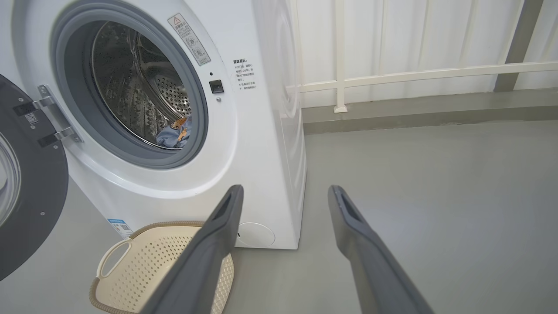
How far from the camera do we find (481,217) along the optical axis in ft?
1.803

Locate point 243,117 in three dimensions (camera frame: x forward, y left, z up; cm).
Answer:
(36.9, 6.1, 6.7)

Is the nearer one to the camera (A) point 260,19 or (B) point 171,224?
(A) point 260,19

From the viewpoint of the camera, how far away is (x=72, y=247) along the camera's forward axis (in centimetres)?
71.5

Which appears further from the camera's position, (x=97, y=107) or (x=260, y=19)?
(x=97, y=107)

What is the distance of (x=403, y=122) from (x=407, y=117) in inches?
1.09

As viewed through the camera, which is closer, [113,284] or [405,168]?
[113,284]

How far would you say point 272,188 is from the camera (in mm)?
446

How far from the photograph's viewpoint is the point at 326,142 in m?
1.053

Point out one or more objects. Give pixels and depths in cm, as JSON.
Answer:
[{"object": "white railing", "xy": [392, 77], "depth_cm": 101.0}]

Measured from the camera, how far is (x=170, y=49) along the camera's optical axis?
337 mm

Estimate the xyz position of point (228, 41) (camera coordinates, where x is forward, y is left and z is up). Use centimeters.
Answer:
(30.6, 7.2, 16.6)

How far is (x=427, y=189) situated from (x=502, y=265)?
0.268 metres

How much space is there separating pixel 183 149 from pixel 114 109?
0.821ft

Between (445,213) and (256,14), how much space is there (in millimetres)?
676

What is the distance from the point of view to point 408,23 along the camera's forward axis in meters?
0.910

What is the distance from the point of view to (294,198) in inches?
20.01

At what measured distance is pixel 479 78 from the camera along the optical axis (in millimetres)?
1025
